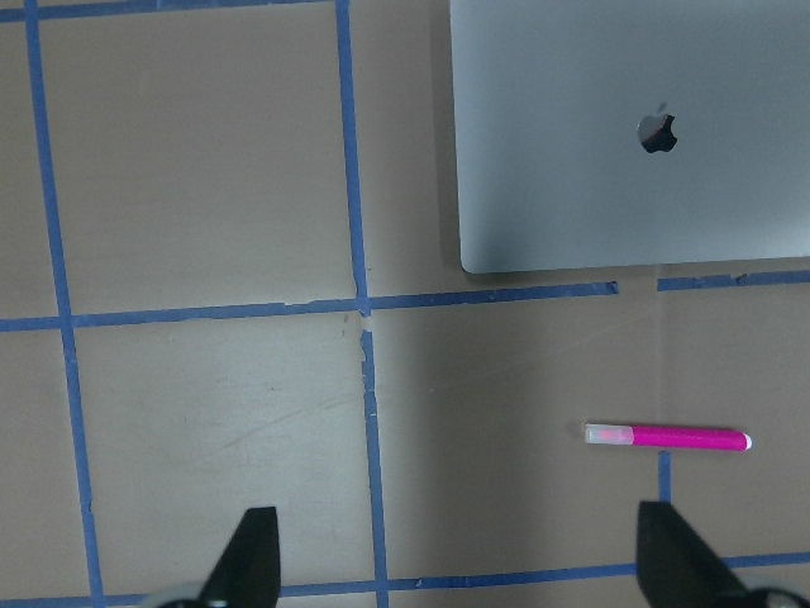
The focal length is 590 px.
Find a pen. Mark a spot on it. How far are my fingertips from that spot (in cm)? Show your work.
Where the fingertips would meet: pixel (453, 516), depth: about 16.0 cm
Pen: pixel (666, 438), depth: about 47.3 cm
Ahead = object depth - fingertip depth = 47.3 - 16.0 = 31.3 cm
Right of the fingertips: about 19.5 cm
Down from the fingertips: about 5.1 cm
Total distance = sqrt(ahead^2 + right^2 + down^2) = sqrt(31.3^2 + 19.5^2 + 5.1^2) = 37.2 cm
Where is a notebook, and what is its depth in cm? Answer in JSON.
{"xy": [609, 166], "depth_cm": 45.2}
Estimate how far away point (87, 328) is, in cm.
47.1
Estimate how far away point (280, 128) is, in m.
0.455
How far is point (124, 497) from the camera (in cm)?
48.6
